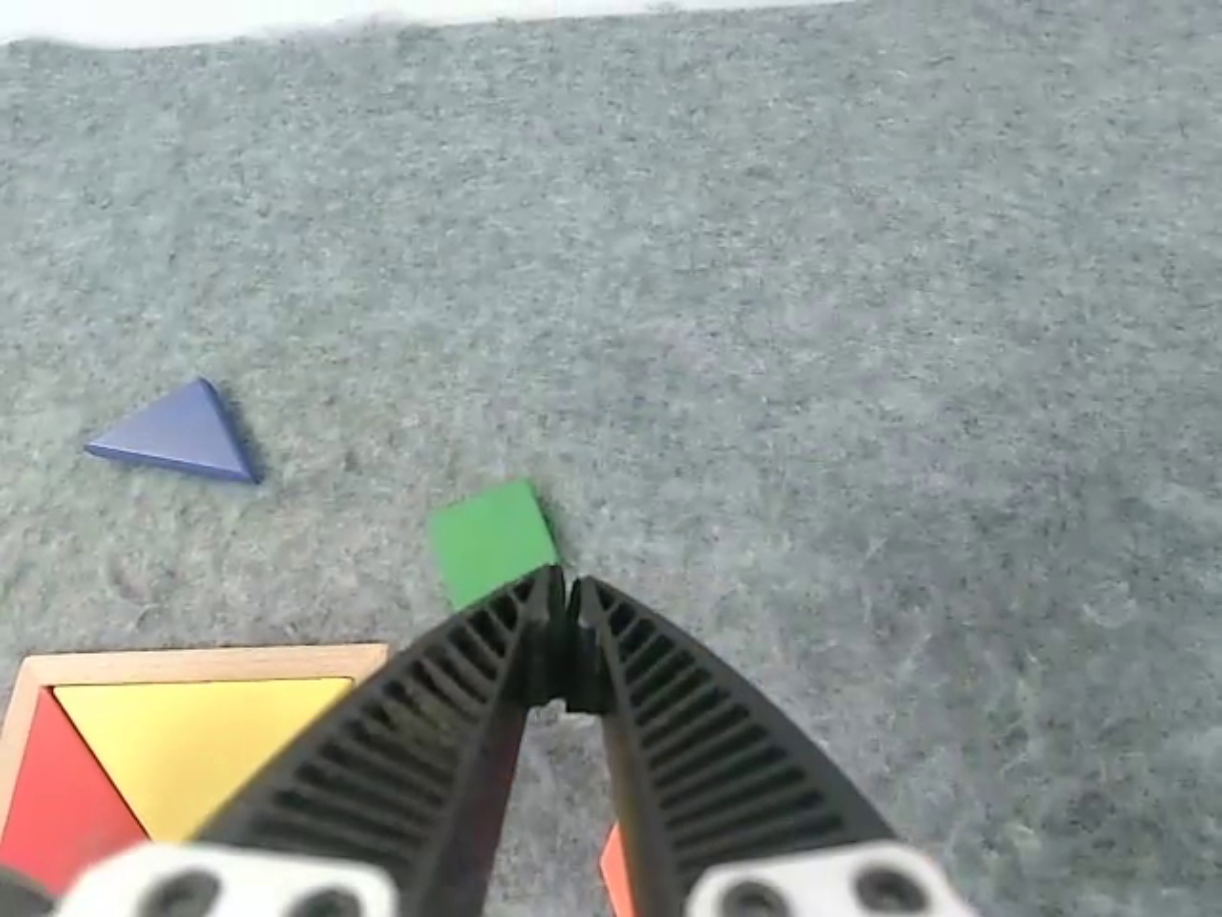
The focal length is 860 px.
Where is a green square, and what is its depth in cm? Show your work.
Pixel: (491, 539)
Edge pixels: (437, 564), (545, 518)
Apparent size = sqrt((545 - 437)^2 + (564 - 518)^2) = 117 px
Real size: about 3.7 cm
Distance = focal length * real size / apparent size = 860 * 3.7 / 117 = 27.2 cm
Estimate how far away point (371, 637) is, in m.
0.276
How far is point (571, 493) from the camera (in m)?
0.290
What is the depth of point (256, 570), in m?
0.291
